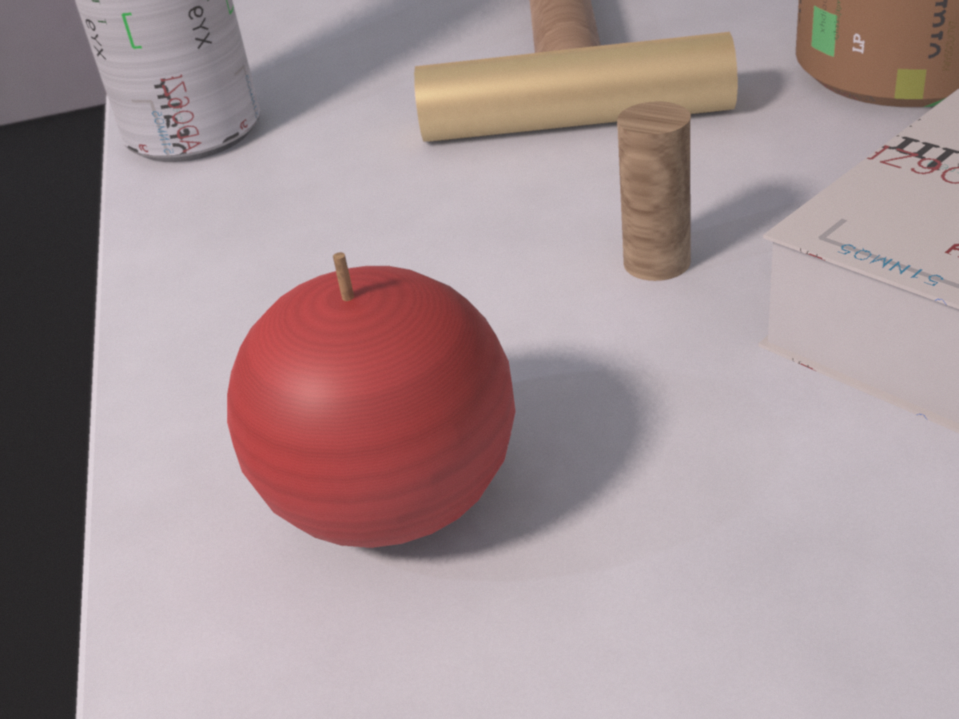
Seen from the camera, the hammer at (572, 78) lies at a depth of 38.7 cm.
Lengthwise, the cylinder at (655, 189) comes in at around 5.0 cm.
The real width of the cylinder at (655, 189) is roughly 1.9 cm.
